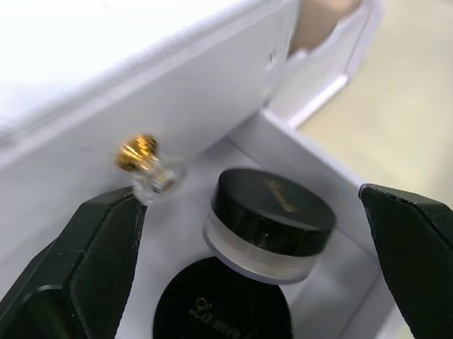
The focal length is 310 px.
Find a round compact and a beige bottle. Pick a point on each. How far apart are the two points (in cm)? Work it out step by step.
Round compact: at (267, 228), depth: about 10.3 cm
Beige bottle: at (329, 1), depth: about 18.9 cm
Offset in the image plane: about 13.3 cm
Depth offset = 18.9 - 10.3 = 8.6 cm
Distance = sqrt(offset in the image plane^2 + depth offset^2) = sqrt(13.3^2 + 8.6^2) = 15.8 cm
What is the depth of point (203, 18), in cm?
8.8
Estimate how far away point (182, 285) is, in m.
0.114
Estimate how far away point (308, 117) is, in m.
0.225
